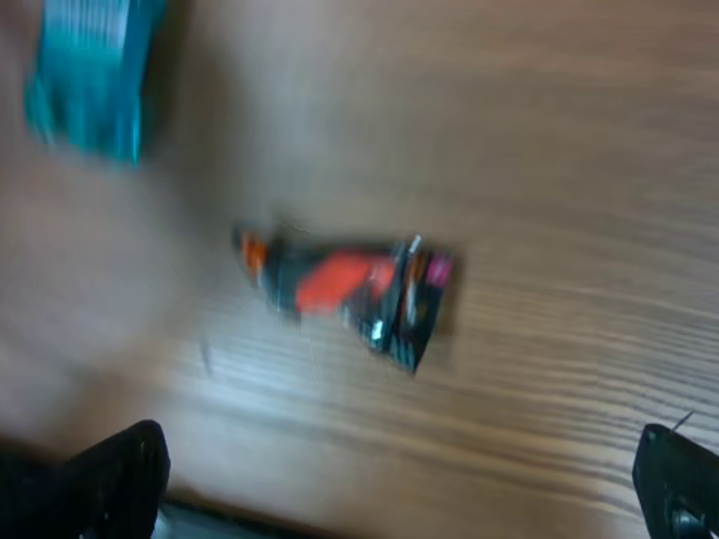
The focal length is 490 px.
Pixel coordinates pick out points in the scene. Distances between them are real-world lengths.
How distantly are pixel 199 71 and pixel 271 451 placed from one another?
27.9 centimetres

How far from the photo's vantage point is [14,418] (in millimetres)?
452

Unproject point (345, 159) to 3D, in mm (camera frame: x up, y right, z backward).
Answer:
(71, -8, -314)

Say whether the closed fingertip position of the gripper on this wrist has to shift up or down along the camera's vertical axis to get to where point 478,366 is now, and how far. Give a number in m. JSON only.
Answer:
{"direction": "down", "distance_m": 0.030}

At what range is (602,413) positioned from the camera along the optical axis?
0.985 ft

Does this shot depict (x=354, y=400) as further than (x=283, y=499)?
No

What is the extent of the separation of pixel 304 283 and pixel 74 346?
0.23 meters

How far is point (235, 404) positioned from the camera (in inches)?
15.00

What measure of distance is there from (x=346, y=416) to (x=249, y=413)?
0.08 metres

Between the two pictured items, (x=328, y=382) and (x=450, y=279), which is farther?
(x=328, y=382)

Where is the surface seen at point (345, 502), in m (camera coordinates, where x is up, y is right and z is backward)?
(-0.178, -0.010, -0.372)

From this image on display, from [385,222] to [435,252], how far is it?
0.04 metres

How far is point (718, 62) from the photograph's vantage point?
0.796 ft

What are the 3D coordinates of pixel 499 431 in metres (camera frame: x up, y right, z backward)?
(-0.111, 0.096, -0.323)

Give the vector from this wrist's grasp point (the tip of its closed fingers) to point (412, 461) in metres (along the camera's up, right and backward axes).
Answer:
(-0.104, 0.031, -0.253)

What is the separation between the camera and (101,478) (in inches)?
3.11

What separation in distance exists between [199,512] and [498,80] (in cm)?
40.2

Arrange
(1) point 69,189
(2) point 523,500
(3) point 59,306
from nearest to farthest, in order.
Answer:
(2) point 523,500 < (1) point 69,189 < (3) point 59,306

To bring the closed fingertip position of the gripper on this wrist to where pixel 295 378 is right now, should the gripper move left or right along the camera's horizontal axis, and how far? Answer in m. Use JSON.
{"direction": "left", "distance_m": 0.054}

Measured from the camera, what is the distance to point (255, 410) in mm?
377

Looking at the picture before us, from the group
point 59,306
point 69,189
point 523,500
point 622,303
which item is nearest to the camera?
point 622,303

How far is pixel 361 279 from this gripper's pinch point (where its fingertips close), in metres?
0.21

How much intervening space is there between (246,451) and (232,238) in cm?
16.8

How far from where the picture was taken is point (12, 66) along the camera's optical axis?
0.37m

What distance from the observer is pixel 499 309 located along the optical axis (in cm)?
30.6

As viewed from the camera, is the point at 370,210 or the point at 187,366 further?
the point at 187,366

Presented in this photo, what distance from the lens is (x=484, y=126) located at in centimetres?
28.5
